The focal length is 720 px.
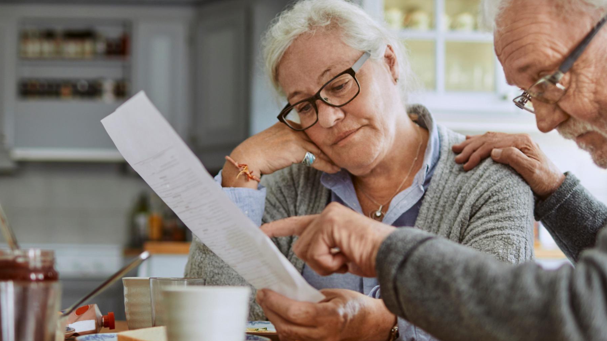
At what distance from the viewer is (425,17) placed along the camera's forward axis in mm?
3120

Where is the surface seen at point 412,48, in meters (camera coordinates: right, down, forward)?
(0.48, -0.54, 3.14)

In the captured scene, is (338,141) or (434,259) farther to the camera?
(338,141)

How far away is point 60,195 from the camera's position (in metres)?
5.02

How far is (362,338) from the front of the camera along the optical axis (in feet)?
3.23

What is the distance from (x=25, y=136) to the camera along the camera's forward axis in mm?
4685

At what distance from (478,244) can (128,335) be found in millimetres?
582

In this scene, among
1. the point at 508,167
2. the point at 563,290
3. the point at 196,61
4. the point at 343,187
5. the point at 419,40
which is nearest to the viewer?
the point at 563,290

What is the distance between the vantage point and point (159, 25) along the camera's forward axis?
15.4 feet

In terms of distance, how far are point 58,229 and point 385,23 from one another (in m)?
3.99

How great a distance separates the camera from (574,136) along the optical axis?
3.44 feet

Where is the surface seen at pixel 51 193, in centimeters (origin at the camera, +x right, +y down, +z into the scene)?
(-177, 16, 501)

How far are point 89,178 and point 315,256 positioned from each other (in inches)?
176

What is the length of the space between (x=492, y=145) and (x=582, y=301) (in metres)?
0.76

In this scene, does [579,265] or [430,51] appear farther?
[430,51]

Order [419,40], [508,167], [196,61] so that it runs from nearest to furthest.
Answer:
[508,167], [419,40], [196,61]

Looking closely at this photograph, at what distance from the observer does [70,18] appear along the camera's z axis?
4.76m

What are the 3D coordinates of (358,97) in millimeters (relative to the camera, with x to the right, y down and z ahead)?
(110, -146, 1436)

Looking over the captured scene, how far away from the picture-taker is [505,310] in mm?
621

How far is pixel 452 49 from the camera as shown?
3132mm

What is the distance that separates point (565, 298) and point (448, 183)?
2.49 ft

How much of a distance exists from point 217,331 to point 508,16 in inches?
22.8

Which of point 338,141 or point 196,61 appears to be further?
point 196,61
